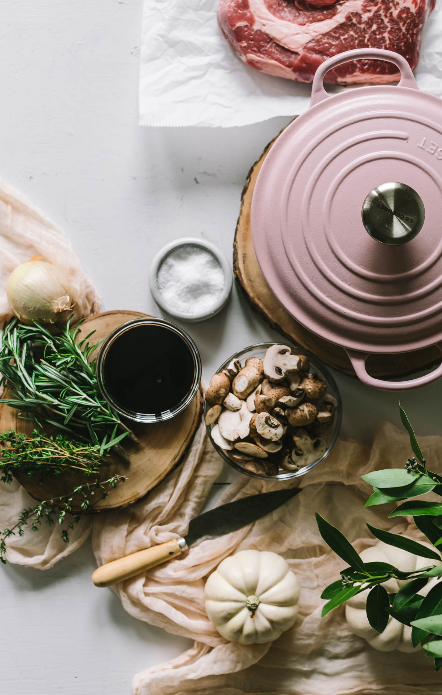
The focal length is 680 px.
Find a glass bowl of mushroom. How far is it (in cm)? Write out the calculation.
Pixel: (272, 411)
Opposite edges: (222, 365), (324, 458)
Size in pixels = sqrt((324 - 222)^2 + (458 - 365)^2) = 138 px
Physical size: about 13.3 cm
Distance from the camera = focal length * physical size / size in pixels = 680 * 13.3 / 138 = 65.5 cm
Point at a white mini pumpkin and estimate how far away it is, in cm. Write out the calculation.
Pixel: (252, 597)
Opposite edges: (220, 633), (285, 561)
Size in pixels = sqrt((285 - 220)^2 + (633 - 561)^2) = 97 px
Physical size: about 9.6 cm
Distance from the camera = focal length * physical size / size in pixels = 680 * 9.6 / 97 = 67.3 cm
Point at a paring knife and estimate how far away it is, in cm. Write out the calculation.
Pixel: (195, 534)
Opposite edges: (93, 581), (297, 488)
Size in pixels = sqrt((297 - 93)^2 + (581 - 488)^2) = 224 px
Physical size: about 23.6 cm
Distance from the camera = focal length * physical size / size in pixels = 680 * 23.6 / 224 = 71.6 cm
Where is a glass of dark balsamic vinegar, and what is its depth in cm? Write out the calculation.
Pixel: (148, 369)
Opposite edges: (117, 328), (180, 411)
Size in pixels = sqrt((180 - 117)^2 + (411 - 328)^2) = 104 px
Physical size: about 10.6 cm
Distance from the camera = focal length * physical size / size in pixels = 680 * 10.6 / 104 = 69.3 cm
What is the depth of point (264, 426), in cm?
63.5
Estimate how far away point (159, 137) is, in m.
0.744
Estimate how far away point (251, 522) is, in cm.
72.0
